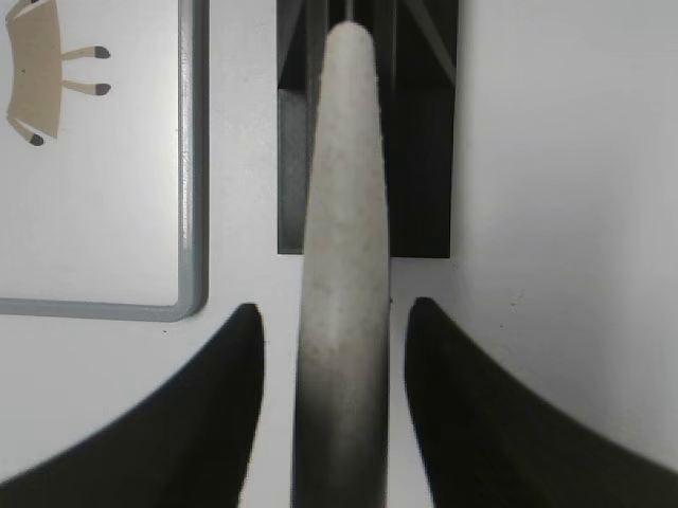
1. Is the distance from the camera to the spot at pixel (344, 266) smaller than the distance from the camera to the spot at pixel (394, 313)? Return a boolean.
True
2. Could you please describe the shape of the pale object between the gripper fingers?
Long and narrow, with a rounded tip
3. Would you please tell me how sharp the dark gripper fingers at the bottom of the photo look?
Blurry and out of focus
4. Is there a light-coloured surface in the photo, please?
Yes, there is a light-coloured surface in the photo.
